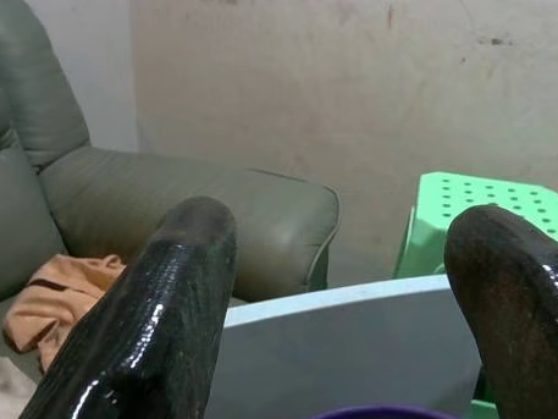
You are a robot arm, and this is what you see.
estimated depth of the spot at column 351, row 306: 48.3 cm
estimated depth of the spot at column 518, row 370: 7.2 cm
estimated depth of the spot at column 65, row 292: 80.5 cm
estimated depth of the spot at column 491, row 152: 98.9 cm
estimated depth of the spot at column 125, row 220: 88.1 cm
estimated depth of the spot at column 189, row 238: 7.9 cm
